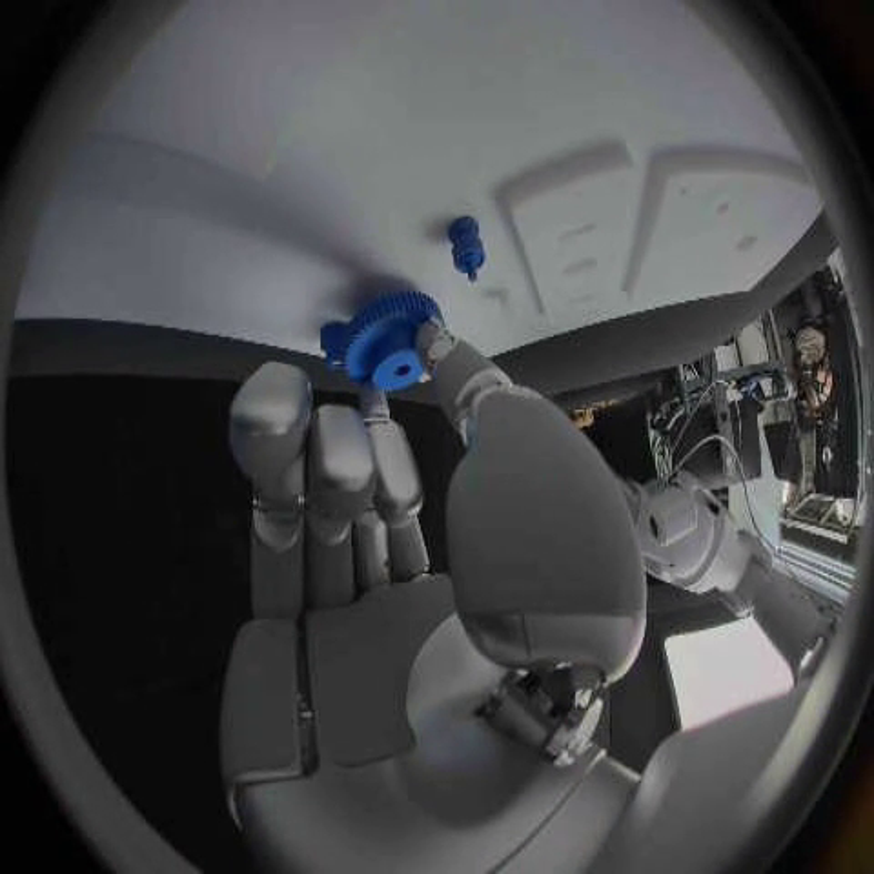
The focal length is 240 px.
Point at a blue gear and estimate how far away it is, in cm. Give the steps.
Location: (377, 346)
Opposite edges: (368, 305), (408, 385)
Apparent size = √((408 − 368)² + (385 − 305)²) = 89 px
True size ≈ 4.6 cm
Distance from the camera = focal length × true size / apparent size = 240 × 4.6 / 89 = 12.4 cm
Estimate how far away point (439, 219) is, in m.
0.085
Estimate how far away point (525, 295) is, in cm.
14.4
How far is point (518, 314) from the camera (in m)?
0.169
